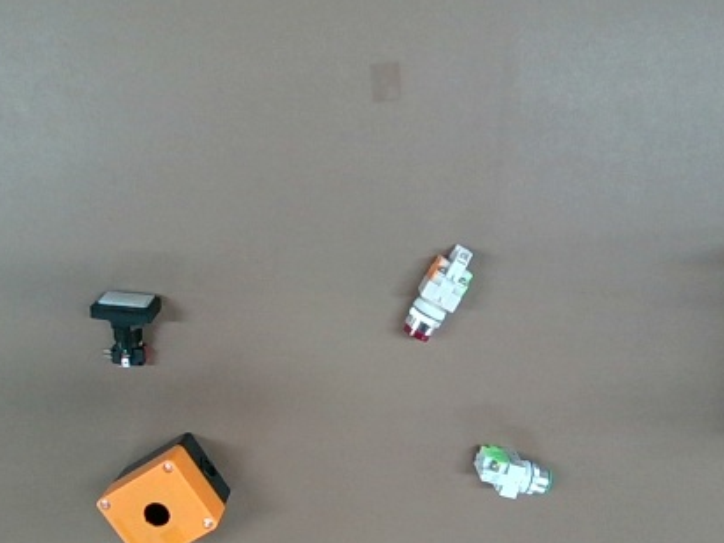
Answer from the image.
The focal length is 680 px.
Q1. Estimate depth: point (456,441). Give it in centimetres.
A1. Approx. 60.0 cm.

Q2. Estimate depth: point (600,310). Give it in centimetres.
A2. Approx. 58.3 cm.

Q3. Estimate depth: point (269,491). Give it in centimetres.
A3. Approx. 60.7 cm.

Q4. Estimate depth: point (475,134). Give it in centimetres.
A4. Approx. 56.1 cm.

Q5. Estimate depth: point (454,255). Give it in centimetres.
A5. Approx. 55.9 cm.

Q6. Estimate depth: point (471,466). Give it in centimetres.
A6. Approx. 60.4 cm.

